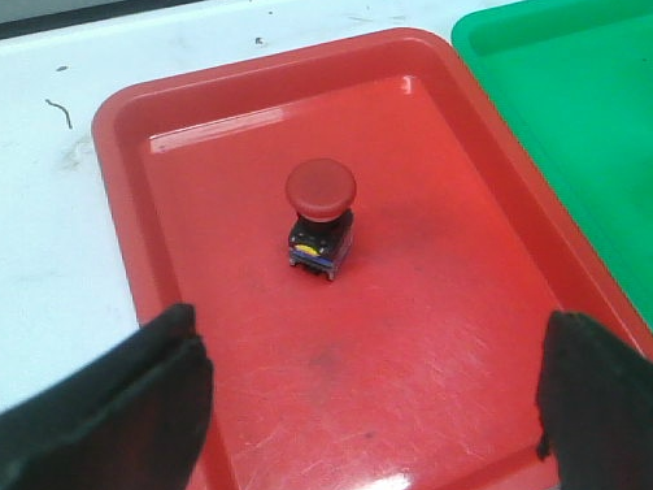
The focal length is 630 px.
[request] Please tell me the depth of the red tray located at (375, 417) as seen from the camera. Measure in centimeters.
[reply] Looking through the camera, the red tray located at (375, 417) is about 34.7 centimetres away.
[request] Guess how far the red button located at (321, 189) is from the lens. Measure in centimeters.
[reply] Seen from the camera, the red button located at (321, 189) lies at a depth of 34.0 centimetres.
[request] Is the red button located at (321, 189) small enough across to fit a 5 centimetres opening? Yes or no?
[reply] yes
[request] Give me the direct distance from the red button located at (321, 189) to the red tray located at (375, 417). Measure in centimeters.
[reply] The segment joining the red button located at (321, 189) and the red tray located at (375, 417) has a length of 12.8 centimetres.
